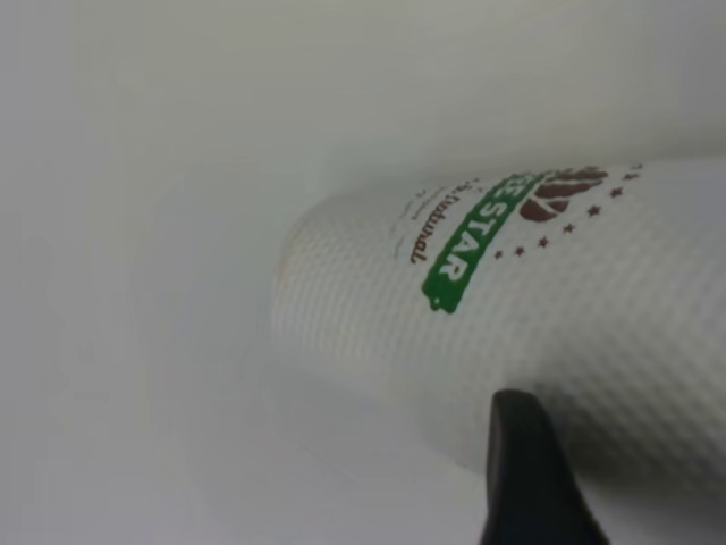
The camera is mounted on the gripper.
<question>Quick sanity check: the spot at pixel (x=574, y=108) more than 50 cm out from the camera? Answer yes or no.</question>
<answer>no</answer>
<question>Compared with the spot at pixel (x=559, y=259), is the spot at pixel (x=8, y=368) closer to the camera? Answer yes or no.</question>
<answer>no</answer>
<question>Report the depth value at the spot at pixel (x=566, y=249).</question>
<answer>About 13.6 cm from the camera.</answer>
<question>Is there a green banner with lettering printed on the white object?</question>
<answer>yes, there is</answer>
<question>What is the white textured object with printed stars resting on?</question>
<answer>a plain pale surface</answer>
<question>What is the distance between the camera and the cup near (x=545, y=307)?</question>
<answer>13.4 cm.</answer>
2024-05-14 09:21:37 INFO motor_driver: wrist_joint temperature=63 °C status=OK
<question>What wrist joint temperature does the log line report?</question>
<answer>63 °C</answer>
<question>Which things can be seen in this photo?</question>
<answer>a white printed cup, a dark gripper finger, a pale surface</answer>
